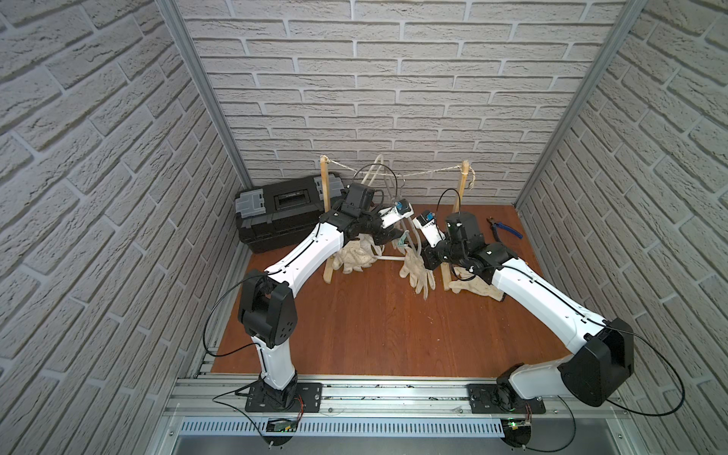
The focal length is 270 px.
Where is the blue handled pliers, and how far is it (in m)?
(494, 226), 1.139 m
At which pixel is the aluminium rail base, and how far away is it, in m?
(402, 415), 0.732 m
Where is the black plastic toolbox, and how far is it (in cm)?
(275, 218), 95.0 cm
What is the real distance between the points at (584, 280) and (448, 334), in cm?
47.2
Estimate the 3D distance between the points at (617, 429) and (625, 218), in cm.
55.6
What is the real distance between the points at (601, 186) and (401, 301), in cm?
70.4
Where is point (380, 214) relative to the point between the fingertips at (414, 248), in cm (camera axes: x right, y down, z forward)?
-10.0, -9.7, -5.5
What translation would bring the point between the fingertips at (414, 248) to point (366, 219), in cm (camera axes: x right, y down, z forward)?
-13.8, -8.2, -9.2
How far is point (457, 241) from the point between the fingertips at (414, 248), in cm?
19.4
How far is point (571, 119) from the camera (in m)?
0.923
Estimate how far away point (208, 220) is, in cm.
90.6
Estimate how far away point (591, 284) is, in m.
0.853
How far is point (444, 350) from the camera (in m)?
0.841
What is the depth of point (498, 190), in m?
1.223
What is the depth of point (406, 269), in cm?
92.1
